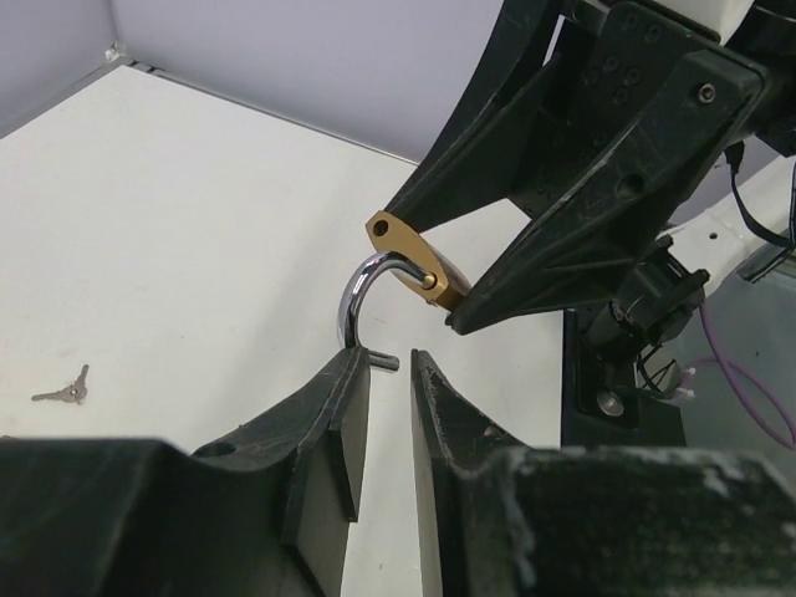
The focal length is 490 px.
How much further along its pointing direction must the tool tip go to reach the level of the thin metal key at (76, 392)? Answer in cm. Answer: 10.9 centimeters more.
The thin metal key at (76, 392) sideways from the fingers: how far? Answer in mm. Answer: Just about 269 millimeters to the left.
